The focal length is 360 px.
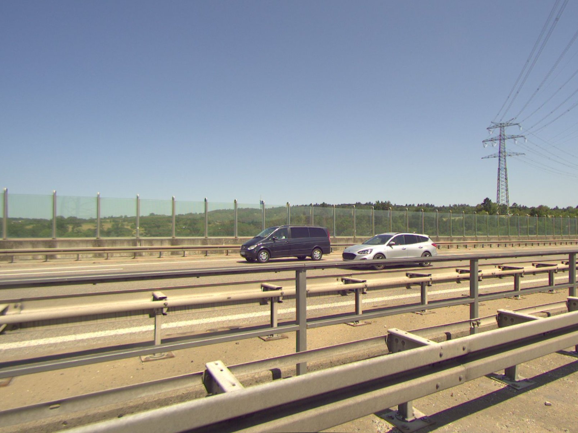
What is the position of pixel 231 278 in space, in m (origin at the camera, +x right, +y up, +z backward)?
(-1.77, -1.84, -11.15)

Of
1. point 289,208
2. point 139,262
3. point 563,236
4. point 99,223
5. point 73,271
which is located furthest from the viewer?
point 563,236

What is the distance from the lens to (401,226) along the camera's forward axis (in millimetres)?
31631

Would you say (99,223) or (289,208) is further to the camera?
(289,208)

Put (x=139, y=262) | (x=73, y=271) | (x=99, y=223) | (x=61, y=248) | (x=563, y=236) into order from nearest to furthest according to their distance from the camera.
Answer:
(x=73, y=271), (x=139, y=262), (x=61, y=248), (x=99, y=223), (x=563, y=236)

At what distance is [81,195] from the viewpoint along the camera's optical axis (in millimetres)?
20522

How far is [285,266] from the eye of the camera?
47.4 feet

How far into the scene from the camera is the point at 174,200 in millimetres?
22623

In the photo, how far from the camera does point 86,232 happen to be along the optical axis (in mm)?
20611

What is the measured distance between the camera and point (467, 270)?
605 cm

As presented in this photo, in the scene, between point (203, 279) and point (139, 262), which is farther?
point (139, 262)

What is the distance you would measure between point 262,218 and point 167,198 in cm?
655

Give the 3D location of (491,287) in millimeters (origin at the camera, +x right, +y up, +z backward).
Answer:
(5002, -1673, -8450)

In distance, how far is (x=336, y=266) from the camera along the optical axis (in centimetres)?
1423

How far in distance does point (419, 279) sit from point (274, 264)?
9836 millimetres

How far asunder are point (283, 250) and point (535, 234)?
124ft

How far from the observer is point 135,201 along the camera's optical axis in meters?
21.5

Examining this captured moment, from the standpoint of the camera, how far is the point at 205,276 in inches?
447

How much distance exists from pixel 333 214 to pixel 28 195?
1907 centimetres

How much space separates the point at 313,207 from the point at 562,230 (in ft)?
129

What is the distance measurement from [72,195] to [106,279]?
462 inches

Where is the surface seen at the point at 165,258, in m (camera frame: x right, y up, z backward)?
(-6.49, -2.17, -19.35)
